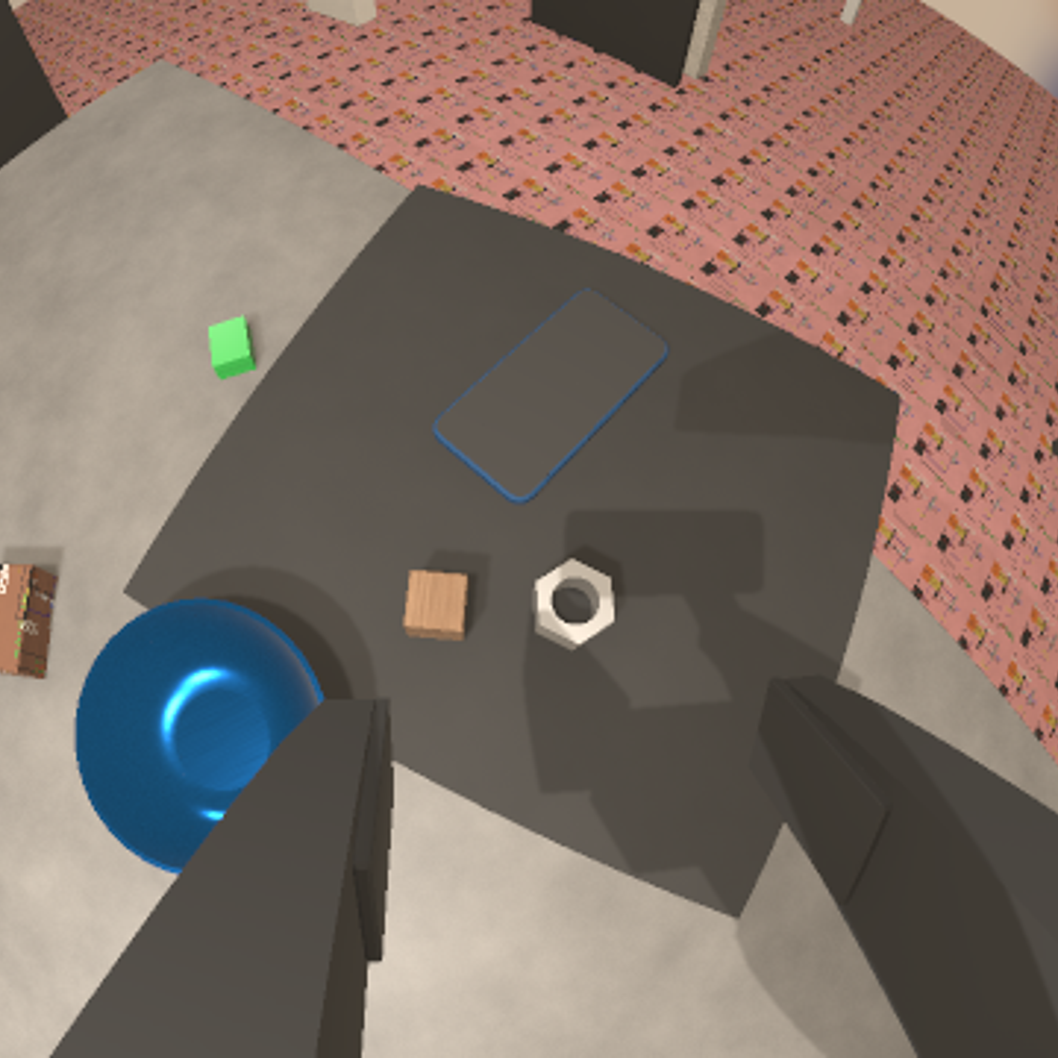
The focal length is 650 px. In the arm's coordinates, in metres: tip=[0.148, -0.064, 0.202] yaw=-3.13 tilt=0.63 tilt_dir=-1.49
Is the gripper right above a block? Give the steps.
Block: pixel (436, 603)
Where the gripper would land, going straight down: (505, 747)
Offset right in the picture ~ -0.033 m
Offset up in the picture ~ 0.069 m
Picture right, in the arm's axes = (cos(yaw), sin(yaw)) = (cos(-3.13), sin(-3.13)) = (-1.000, -0.012)
Picture up, in the arm's axes = (-sin(yaw), cos(yaw)) = (0.012, -1.000)
Move = offset right * picture right + offset up * picture up = -0.033 * (-1.000, -0.012) + 0.069 * (0.012, -1.000) = (0.034, -0.069) m
Target = tip + move = (0.148, -0.064) + (0.034, -0.069) = (0.182, -0.133) m
Distance to move = sqrt(0.034**2 + (-0.069)**2) = 0.077 m
Lined up (within 0.02 m)? 0.077 >= 0.02, so no
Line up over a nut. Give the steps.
Nut: pixel (583, 583)
Where the gripper would land, going straight down: (505, 747)
Offset right in the picture ~ 0.043 m
Offset up in the picture ~ 0.082 m
Picture right, in the arm's axes = (cos(yaw), sin(yaw)) = (cos(-3.13), sin(-3.13)) = (-1.000, -0.012)
Picture up, in the arm's axes = (-sin(yaw), cos(yaw)) = (0.012, -1.000)
Move = offset right * picture right + offset up * picture up = 0.043 * (-1.000, -0.012) + 0.082 * (0.012, -1.000) = (-0.042, -0.083) m
Target = tip + move = (0.148, -0.064) + (-0.042, -0.083) = (0.106, -0.147) m
Distance to move = sqrt((-0.042)**2 + (-0.083)**2) = 0.093 m
Lined up before the move (within 0.02 m)? 0.093 >= 0.02, so no
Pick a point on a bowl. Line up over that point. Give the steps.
Bowl: pixel (186, 721)
Where the gripper would land, going straight down: (505, 747)
Offset right in the picture ~ -0.170 m
Offset up in the picture ~ 0.011 m
Picture right, in the arm's axes = (cos(yaw), sin(yaw)) = (cos(-3.13), sin(-3.13)) = (-1.000, -0.012)
Picture up, in the arm's axes = (-sin(yaw), cos(yaw)) = (0.012, -1.000)
Move = offset right * picture right + offset up * picture up = -0.170 * (-1.000, -0.012) + 0.011 * (0.012, -1.000) = (0.170, -0.009) m
Target = tip + move = (0.148, -0.064) + (0.170, -0.009) = (0.318, -0.073) m
Distance to move = sqrt(0.170**2 + (-0.009)**2) = 0.170 m
Lined up before the move (within 0.02 m)? 0.170 >= 0.02, so no
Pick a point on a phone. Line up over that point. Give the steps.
Phone: pixel (551, 395)
Where the gripper would land, going straight down: (505, 747)
Offset right in the picture ~ 0.035 m
Offset up in the picture ~ 0.198 m
Picture right, in the arm's axes = (cos(yaw), sin(yaw)) = (cos(-3.13), sin(-3.13)) = (-1.000, -0.012)
Picture up, in the arm's axes = (-sin(yaw), cos(yaw)) = (0.012, -1.000)
Move = offset right * picture right + offset up * picture up = 0.035 * (-1.000, -0.012) + 0.198 * (0.012, -1.000) = (-0.033, -0.198) m
Target = tip + move = (0.148, -0.064) + (-0.033, -0.198) = (0.115, -0.262) m
Distance to move = sqrt((-0.033)**2 + (-0.198)**2) = 0.201 m
Lined up before the move (within 0.02 m)? 0.201 >= 0.02, so no
